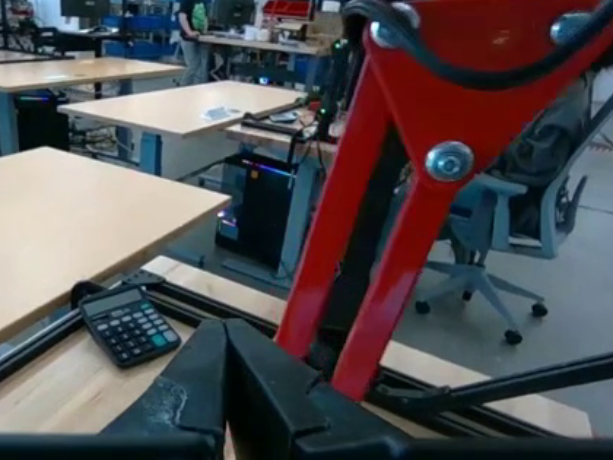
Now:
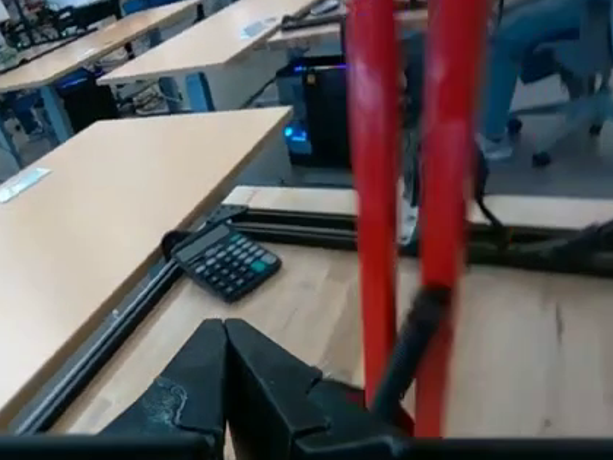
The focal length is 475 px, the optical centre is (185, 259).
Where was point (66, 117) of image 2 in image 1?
[15, 128]
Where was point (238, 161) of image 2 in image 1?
[170, 231]
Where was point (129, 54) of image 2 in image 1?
[96, 93]
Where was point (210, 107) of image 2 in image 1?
[158, 169]
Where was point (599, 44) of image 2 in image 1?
[483, 228]
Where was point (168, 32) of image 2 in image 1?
[140, 86]
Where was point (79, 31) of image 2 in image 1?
[56, 53]
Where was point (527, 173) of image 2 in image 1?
[410, 315]
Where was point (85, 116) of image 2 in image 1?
[35, 135]
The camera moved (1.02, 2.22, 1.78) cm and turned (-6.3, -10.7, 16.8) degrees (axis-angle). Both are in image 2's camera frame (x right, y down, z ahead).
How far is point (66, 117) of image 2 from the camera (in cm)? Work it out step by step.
Match in image 1: (15, 128)
Lens distortion: small
With the camera's turn undone = (15, 128) rotated by (6.3, 10.7, -16.8) degrees = (68, 121)
Shift in y = 121 − 117 = 4 px, too small to triangulate
Estimated depth ≈ 305.0 cm
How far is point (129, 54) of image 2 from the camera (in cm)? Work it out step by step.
Match in image 1: (96, 93)
Lens distortion: small
With the camera's turn undone = (96, 93) rotated by (6.3, 10.7, -16.8) degrees = (130, 59)
Shift in y = 59 − 54 = 5 px, too small to triangulate
Estimated depth ≈ 330.9 cm
